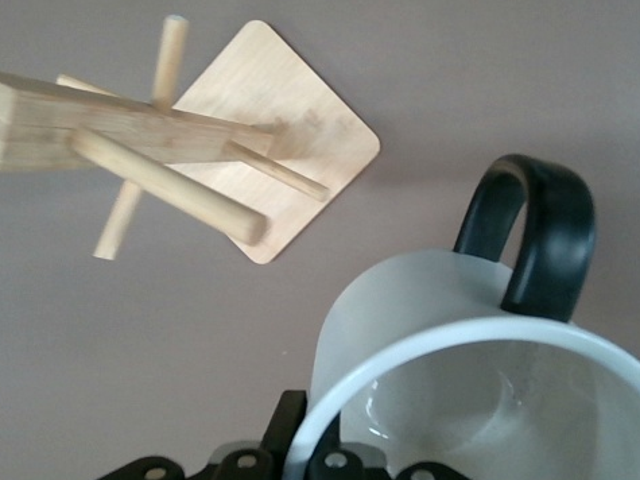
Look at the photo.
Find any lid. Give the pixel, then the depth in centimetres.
Not in frame
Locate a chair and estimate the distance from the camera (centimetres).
Chair not found
Compute the depth of the pegs at pixel x=175, y=189 in camera coordinates. (Unit: centimetres) Round it. Digits only.
16
Please tell me the depth of the surface at x=417, y=19 as seen from the camera. (Unit: centimetres) Round it. Digits only.
44
Depth comparison between the surface at x=488, y=364 and the surface at x=349, y=47: which is farther?
surface at x=349, y=47
